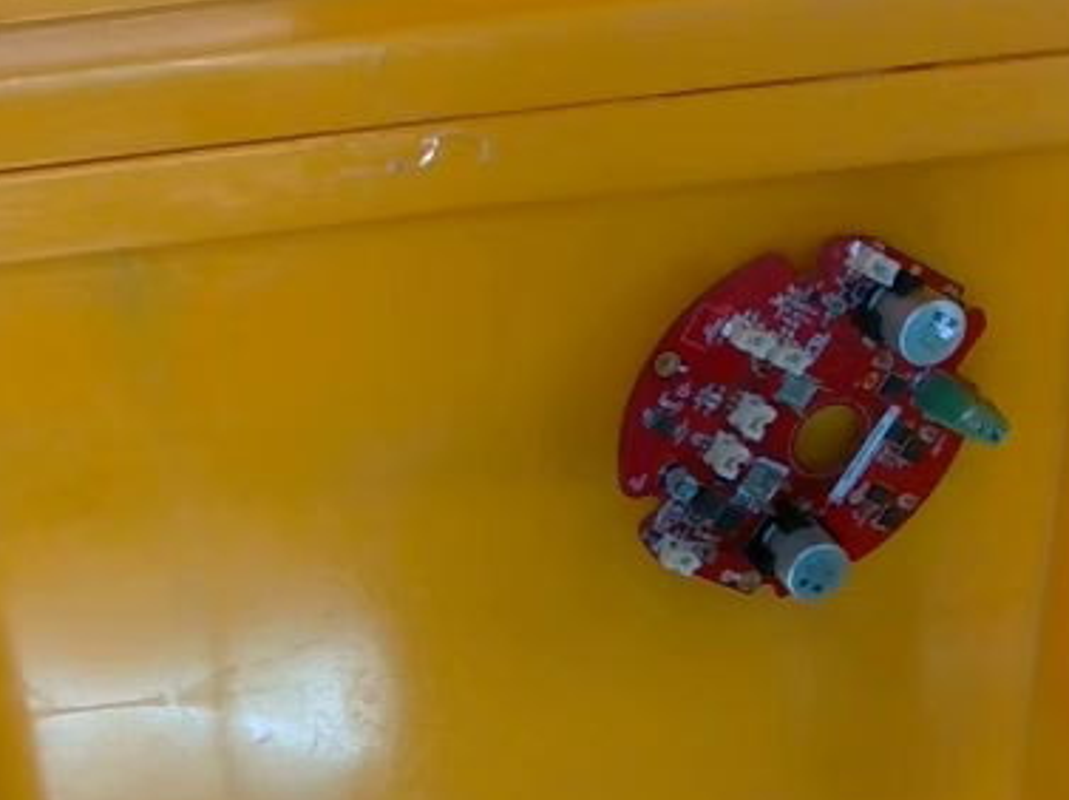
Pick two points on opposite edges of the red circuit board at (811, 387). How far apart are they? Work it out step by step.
Actual span: about 9.0 cm
Edges: (708, 577), (887, 249)
Span in the image = sqrt((887 - 708)^2 + (577 - 249)^2) = 374 px
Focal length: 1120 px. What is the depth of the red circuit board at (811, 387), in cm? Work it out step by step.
Distance = focal length * actual span / span in the image = 1120 * 9.0 / 374 = 27.0 cm
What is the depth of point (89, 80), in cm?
17.8
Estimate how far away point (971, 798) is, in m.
0.319
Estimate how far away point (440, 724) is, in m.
0.301
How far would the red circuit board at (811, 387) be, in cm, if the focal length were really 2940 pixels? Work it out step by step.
Distance = focal length * actual span / span in the image = 2940 * 9.0 / 374 = 70.7 cm
